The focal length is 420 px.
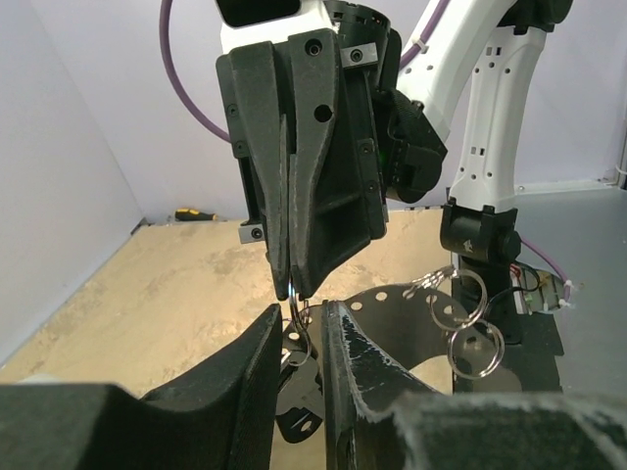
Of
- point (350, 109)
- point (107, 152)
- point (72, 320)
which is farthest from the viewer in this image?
point (107, 152)

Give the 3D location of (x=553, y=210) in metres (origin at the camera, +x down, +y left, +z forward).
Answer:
(-0.043, -0.408, 0.698)

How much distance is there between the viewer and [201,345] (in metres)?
0.629

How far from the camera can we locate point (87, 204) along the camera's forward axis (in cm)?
91.4

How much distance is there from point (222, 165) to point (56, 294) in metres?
0.415

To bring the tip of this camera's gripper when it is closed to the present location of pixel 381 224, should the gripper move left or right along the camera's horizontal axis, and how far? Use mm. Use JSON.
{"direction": "right", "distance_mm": 36}

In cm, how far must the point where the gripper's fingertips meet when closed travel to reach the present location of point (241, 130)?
10.3

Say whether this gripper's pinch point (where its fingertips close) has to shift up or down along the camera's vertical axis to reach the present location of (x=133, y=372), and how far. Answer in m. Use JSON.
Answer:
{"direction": "down", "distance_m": 0.174}

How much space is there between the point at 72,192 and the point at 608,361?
957mm

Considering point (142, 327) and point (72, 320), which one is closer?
point (142, 327)

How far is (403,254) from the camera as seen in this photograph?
0.703 metres

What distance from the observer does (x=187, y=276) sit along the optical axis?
2.610 ft

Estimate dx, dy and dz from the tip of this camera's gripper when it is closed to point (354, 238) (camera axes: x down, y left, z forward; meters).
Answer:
(-0.024, -0.022, 0.053)

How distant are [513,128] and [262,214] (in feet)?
1.183

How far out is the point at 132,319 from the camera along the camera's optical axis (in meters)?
0.723

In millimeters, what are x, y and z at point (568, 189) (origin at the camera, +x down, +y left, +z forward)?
(-82, -460, 735)

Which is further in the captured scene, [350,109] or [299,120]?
[350,109]

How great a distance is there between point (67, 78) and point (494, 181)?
866 mm

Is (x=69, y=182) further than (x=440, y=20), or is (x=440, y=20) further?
(x=69, y=182)

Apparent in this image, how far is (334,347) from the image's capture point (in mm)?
107

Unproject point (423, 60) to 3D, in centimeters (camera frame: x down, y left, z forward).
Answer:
(-15.0, -9.5, 35.8)

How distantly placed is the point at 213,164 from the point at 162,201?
0.195 meters

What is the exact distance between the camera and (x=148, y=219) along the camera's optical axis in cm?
108.2

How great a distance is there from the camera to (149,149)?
3.136ft

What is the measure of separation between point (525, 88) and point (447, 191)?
0.388 metres

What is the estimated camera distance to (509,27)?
417mm

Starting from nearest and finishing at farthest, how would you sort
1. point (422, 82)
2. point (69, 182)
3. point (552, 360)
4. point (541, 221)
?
point (422, 82)
point (552, 360)
point (541, 221)
point (69, 182)
